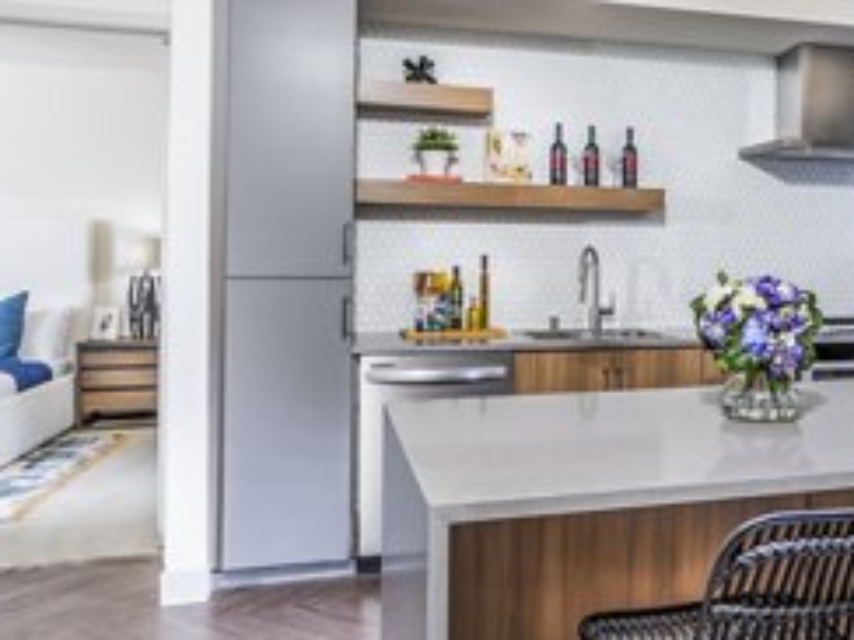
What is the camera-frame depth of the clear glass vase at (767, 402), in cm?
199.0
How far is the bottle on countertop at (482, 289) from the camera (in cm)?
421.5
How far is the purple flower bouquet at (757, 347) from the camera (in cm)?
197.6
